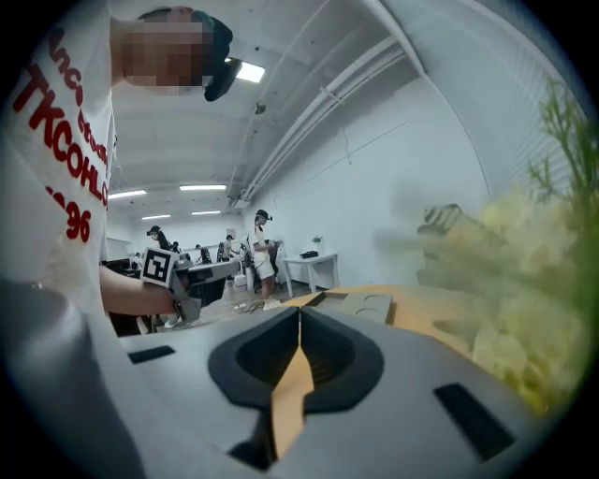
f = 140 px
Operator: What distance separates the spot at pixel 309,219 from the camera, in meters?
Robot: 2.615 m.
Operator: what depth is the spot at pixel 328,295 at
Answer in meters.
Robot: 0.688 m.
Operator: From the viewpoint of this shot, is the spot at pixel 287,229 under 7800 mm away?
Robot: Yep.
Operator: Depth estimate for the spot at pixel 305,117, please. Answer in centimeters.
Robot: 160.5 cm.
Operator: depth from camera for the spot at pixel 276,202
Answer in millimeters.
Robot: 3608 mm.
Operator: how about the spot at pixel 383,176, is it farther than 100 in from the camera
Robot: Nope.
